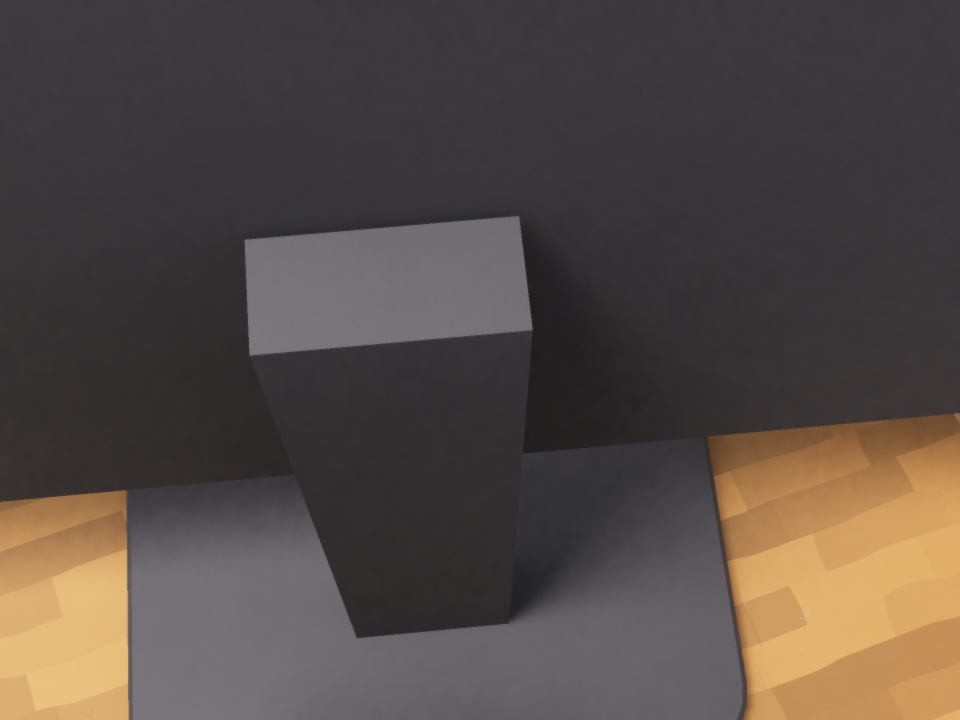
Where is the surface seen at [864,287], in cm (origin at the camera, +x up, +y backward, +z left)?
(1.7, -35.6, -9.1)

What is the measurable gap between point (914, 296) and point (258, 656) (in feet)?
0.923

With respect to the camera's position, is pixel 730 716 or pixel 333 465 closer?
pixel 333 465

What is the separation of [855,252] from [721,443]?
0.248 meters

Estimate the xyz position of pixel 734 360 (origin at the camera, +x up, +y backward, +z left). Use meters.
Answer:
(0.000, -0.393, -0.066)

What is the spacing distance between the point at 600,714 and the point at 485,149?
0.303m

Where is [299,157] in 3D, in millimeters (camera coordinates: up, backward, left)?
(37, -275, 33)

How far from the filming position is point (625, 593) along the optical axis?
54.7cm

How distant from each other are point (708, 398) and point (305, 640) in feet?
0.648

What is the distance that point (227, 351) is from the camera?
35.5 centimetres

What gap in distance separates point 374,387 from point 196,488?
266 mm

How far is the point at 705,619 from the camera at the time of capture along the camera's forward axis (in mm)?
543

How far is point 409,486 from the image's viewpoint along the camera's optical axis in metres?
0.378

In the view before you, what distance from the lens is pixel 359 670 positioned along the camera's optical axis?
536mm

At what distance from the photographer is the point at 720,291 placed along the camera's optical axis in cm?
35.0

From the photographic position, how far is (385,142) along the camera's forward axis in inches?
10.74

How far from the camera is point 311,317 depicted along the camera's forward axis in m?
0.293

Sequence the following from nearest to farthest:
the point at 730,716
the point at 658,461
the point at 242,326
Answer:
the point at 242,326, the point at 730,716, the point at 658,461

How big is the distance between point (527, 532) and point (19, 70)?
34.5 cm

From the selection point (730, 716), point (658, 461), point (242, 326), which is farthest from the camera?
point (658, 461)

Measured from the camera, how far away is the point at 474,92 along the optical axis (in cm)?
26.0

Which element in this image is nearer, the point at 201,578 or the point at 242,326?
the point at 242,326
